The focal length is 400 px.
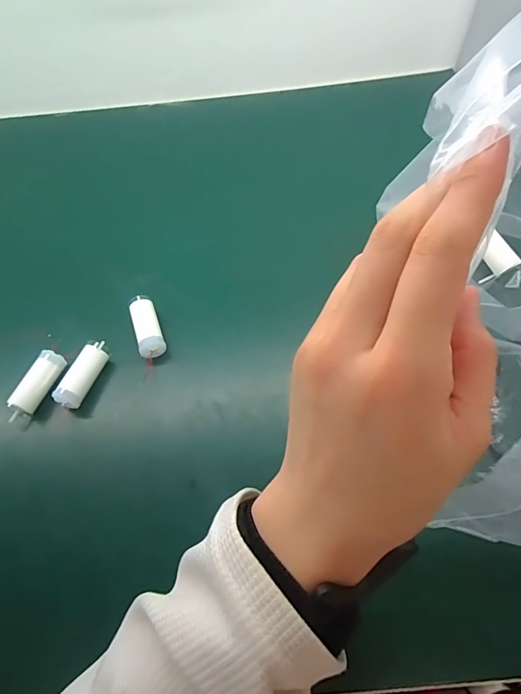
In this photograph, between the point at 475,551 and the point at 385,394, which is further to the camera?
the point at 475,551

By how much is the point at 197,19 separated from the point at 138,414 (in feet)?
1.698

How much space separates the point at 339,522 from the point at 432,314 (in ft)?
0.255

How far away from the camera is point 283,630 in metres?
0.134

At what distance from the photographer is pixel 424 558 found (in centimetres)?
27.5

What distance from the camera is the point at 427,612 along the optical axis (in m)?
0.261

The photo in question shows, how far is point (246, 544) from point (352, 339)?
0.281 feet

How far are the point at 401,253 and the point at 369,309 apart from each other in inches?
0.79

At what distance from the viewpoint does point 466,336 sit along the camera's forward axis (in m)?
0.146

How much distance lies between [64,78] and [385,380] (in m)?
0.616

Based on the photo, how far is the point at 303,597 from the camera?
14.0 cm

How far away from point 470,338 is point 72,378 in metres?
0.274

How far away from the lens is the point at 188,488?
0.287 meters

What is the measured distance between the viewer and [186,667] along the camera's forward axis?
147mm

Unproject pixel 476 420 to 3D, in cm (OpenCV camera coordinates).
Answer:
(7.3, 2.5, 13.6)

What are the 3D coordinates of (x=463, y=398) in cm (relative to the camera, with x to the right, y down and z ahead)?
(7.0, 1.8, 13.9)

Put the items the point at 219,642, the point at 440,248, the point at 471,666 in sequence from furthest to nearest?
the point at 471,666 > the point at 219,642 > the point at 440,248

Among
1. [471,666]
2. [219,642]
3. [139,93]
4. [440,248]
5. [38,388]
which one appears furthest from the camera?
[139,93]

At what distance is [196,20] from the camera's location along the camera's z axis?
20.48 inches

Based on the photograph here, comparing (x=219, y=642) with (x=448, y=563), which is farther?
(x=448, y=563)

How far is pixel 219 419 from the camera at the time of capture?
0.306 meters

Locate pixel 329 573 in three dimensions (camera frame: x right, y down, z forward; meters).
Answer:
(0.024, 0.081, 0.143)
